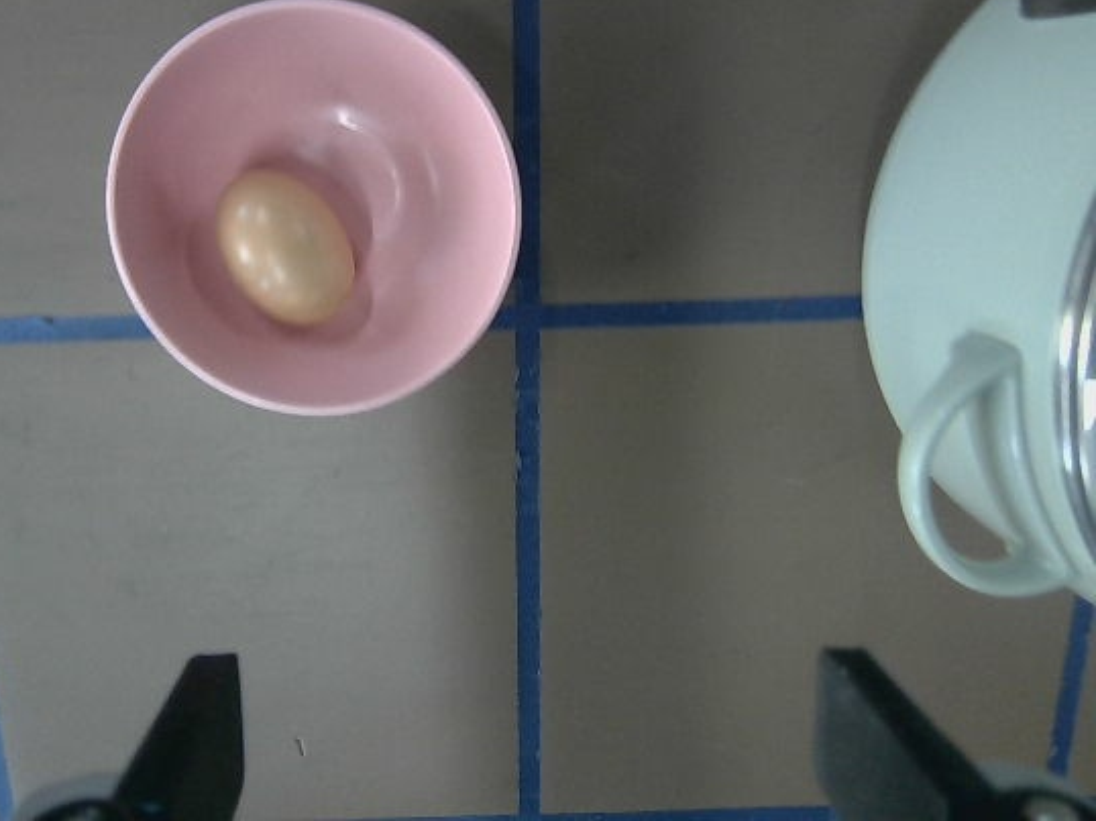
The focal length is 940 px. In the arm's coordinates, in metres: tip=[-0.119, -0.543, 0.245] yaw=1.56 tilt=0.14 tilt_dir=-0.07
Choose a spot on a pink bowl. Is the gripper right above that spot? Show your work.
Pink bowl: at (329, 88)
Going straight down, the gripper lands at: (485, 346)
Error right in the picture ≈ -0.055 m
Error up in the picture ≈ 0.099 m
Picture right, in the arm's axes = (cos(yaw), sin(yaw)) = (cos(1.56), sin(1.56)) = (0.011, 1.000)
Picture up, in the arm's axes = (-sin(yaw), cos(yaw)) = (-1.000, 0.011)
Move = error right × picture right + error up × picture up = -0.055 × (0.011, 1.000) + 0.099 × (-1.000, 0.011) = (-0.100, -0.054) m
Goal = tip + move = (-0.119, -0.543) + (-0.100, -0.054) = (-0.219, -0.597) m
Distance to move = √((-0.100)² + (-0.054)²) = 0.114 m
Lined up (within 0.02 m)? 0.114 ≥ 0.02, so no
